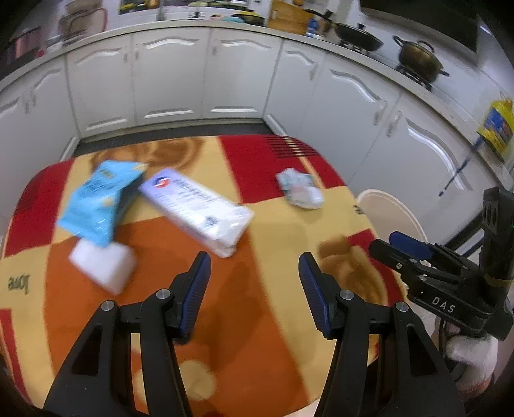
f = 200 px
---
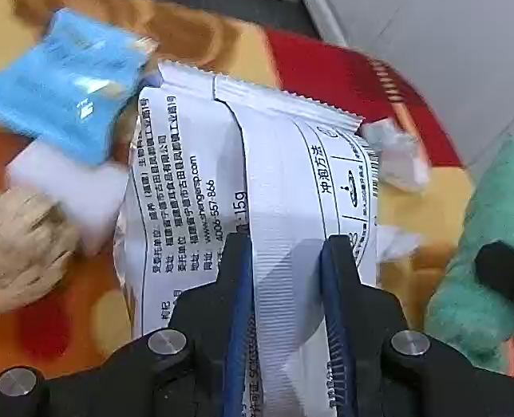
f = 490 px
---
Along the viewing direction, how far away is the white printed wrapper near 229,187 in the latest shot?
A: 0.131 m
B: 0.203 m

A

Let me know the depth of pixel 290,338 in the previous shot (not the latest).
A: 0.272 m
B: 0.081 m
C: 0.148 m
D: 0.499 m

C

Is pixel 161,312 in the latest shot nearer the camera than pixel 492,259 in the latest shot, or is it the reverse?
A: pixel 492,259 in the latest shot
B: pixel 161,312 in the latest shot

B

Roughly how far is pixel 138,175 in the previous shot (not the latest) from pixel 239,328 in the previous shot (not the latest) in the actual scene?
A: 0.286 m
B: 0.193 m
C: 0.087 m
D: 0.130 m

B

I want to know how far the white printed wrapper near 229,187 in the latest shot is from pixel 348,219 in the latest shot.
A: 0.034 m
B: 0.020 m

A

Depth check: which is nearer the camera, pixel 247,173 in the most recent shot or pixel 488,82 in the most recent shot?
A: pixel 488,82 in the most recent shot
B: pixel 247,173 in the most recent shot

B

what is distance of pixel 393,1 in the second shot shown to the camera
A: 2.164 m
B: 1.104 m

B

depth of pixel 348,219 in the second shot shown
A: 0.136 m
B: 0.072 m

A

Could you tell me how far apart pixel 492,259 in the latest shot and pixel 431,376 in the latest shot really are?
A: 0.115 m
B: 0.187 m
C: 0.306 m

A

